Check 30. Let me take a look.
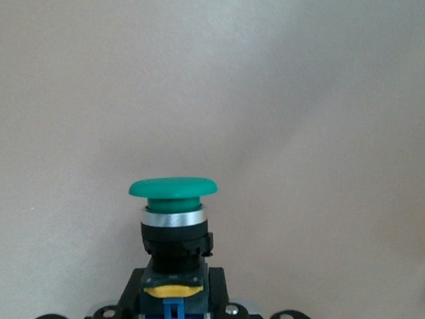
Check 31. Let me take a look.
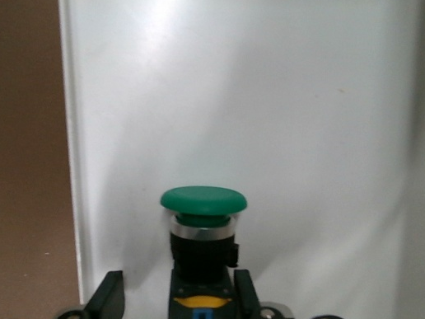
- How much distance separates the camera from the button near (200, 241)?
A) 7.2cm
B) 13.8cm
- B)
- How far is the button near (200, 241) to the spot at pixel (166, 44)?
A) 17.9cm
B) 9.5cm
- B)
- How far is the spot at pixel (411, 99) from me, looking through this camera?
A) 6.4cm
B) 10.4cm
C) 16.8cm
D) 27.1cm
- C)
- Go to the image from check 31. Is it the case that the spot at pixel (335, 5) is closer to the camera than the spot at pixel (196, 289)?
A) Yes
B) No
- B)
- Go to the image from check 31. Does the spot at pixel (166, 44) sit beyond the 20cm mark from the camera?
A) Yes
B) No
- B)
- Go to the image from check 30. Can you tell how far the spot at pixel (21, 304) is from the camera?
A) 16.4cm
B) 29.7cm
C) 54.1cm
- B)
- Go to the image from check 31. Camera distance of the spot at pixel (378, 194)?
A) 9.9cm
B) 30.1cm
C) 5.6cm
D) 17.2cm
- D)
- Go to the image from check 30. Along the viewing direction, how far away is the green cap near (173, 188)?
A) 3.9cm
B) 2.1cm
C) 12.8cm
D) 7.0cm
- C)
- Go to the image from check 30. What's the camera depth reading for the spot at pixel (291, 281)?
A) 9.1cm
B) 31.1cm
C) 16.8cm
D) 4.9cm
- B)
